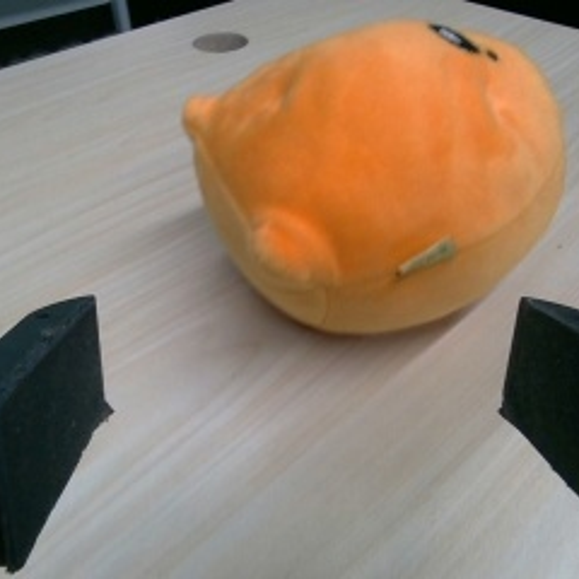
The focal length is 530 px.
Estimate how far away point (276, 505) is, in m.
0.174
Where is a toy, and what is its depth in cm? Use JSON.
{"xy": [379, 170], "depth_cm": 16.0}
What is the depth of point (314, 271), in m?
0.168
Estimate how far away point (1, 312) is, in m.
0.239
